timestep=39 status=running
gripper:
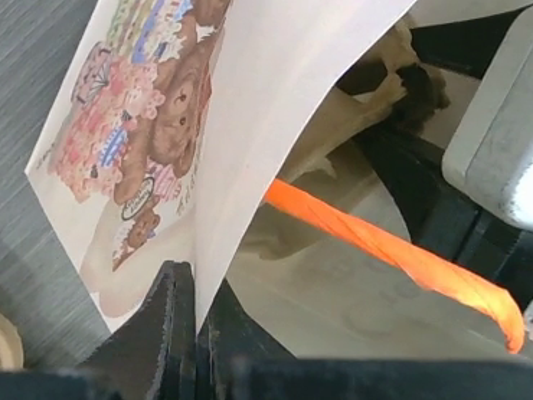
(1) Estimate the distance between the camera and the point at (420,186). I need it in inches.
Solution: 7.9 in
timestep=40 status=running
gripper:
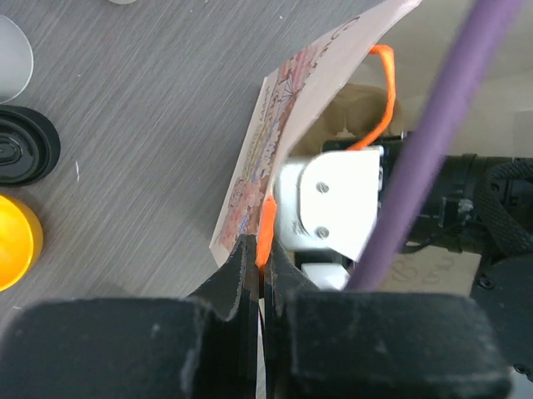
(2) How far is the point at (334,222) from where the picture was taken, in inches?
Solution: 5.6 in
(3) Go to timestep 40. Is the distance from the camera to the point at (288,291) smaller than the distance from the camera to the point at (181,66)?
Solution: yep
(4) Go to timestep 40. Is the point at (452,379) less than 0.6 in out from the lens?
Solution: nope
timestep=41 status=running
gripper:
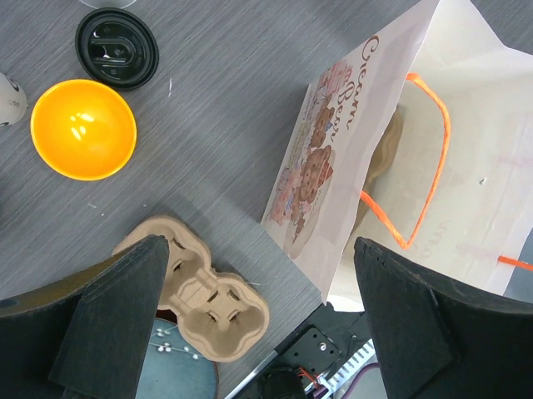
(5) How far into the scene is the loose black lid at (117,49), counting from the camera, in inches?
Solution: 14.6 in
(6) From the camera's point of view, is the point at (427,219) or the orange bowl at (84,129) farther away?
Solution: the orange bowl at (84,129)
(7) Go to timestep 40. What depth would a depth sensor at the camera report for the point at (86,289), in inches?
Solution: 15.9 in
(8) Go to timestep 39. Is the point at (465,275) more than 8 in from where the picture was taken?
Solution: nope
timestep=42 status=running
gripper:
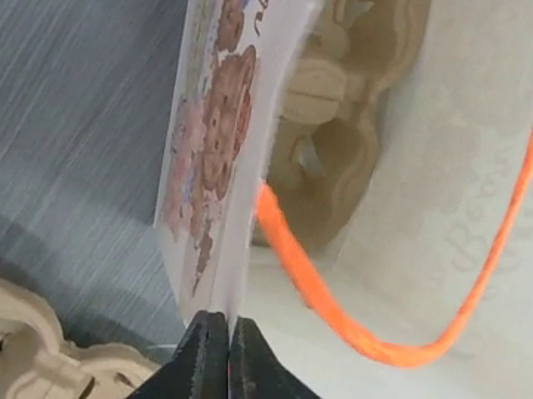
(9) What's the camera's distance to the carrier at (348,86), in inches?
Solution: 12.9 in
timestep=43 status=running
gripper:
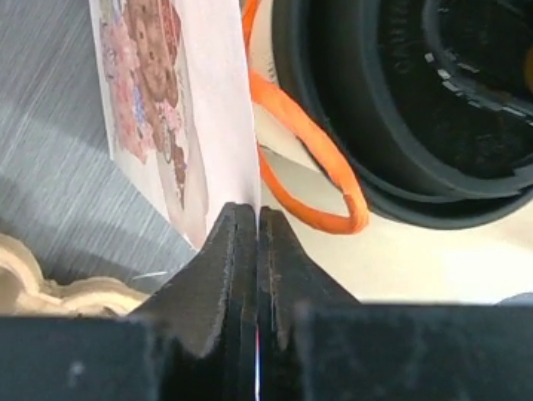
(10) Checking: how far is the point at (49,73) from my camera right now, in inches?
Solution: 14.0 in
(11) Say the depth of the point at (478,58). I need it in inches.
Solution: 4.9 in
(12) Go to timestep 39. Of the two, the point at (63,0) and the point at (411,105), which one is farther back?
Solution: the point at (63,0)
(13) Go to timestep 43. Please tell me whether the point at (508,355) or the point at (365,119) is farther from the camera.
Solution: the point at (365,119)
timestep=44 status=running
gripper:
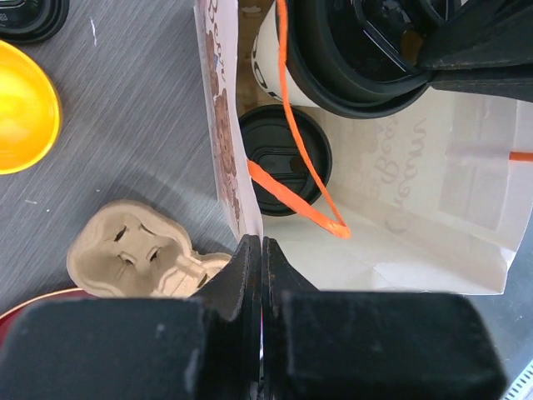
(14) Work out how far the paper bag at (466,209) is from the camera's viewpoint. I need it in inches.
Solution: 7.2 in
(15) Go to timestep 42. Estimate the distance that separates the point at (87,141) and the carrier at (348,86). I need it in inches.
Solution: 6.3 in
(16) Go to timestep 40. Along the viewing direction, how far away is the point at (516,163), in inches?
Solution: 6.4 in
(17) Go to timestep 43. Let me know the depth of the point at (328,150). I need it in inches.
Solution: 4.8 in
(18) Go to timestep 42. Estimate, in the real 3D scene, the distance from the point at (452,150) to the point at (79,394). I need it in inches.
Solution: 10.4 in
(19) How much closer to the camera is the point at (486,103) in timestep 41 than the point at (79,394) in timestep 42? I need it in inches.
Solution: 3.1 in
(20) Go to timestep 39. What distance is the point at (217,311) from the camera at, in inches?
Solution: 4.1 in
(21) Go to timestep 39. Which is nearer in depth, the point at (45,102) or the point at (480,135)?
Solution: the point at (480,135)
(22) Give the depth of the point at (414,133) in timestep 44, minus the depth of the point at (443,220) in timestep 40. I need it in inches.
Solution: 1.4 in
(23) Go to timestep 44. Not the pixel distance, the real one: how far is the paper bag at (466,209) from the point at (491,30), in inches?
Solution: 4.3 in
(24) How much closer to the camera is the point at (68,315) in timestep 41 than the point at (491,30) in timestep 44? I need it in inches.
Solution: 1.0 in
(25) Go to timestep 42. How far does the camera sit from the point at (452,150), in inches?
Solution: 12.1 in
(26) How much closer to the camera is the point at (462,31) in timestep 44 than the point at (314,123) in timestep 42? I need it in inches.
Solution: 8.4 in
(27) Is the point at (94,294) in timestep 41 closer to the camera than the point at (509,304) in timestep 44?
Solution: yep
